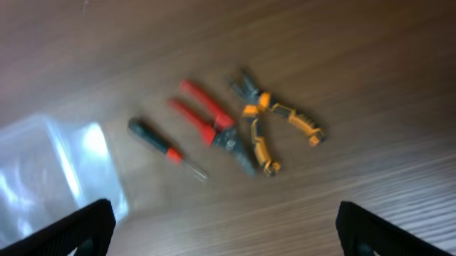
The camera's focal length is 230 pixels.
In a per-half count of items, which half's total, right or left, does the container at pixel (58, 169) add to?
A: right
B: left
B
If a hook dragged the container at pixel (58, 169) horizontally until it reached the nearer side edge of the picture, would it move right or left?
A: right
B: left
B
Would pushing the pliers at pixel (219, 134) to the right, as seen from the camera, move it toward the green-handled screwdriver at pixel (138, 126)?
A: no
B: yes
A
